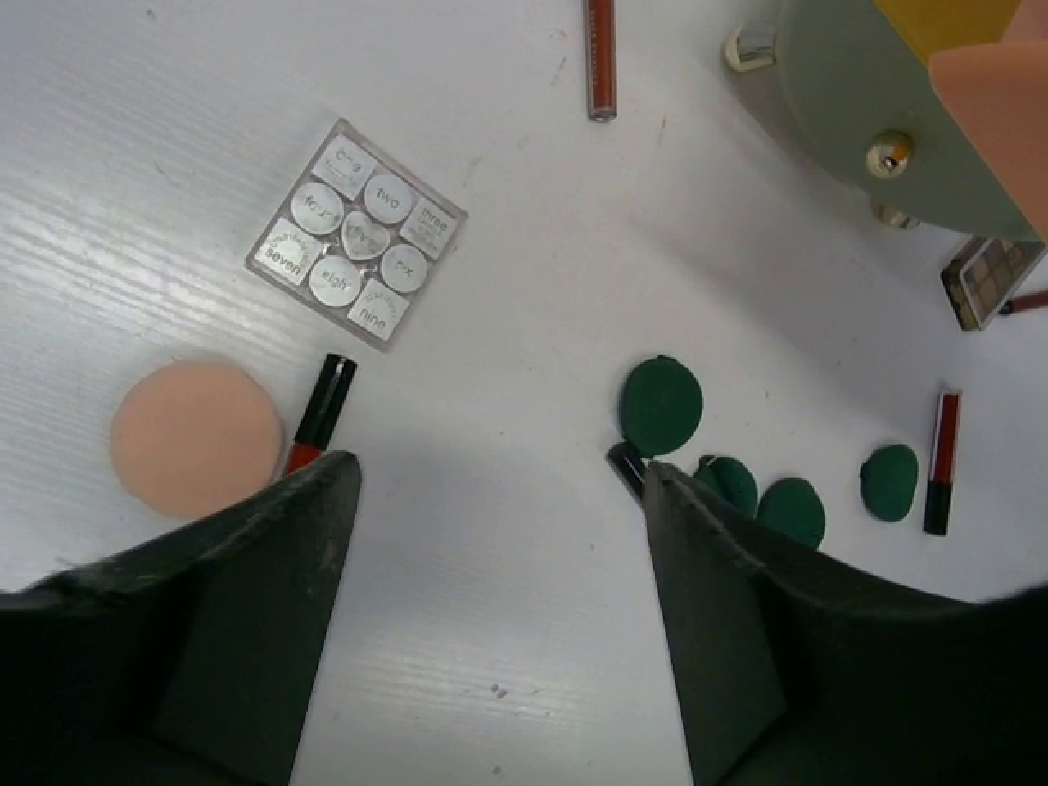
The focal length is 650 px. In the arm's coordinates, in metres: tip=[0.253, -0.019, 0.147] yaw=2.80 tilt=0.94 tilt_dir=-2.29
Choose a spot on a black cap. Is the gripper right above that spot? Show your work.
Black cap: at (315, 433)
Going straight down, the gripper lands at: (362, 427)
Gap right in the image ≈ -0.021 m
Gap up in the image ≈ -0.001 m
Image right, in the arm's axes = (cos(yaw), sin(yaw)) = (cos(2.80), sin(2.80)) = (-0.942, 0.335)
Image up, in the arm's axes = (-sin(yaw), cos(yaw)) = (-0.335, -0.942)
Move = gap right * image right + gap up * image up = -0.021 * (-0.942, 0.335) + (-0.001) * (-0.335, -0.942) = (0.020, -0.006) m
New position = tip + move = (0.253, -0.019) + (0.020, -0.006) = (0.273, -0.025) m
Length of the move = sqrt(0.020^2 + (-0.006)^2) = 0.021 m
Lined up (within 0.02 m)? 0.021 >= 0.02, so no
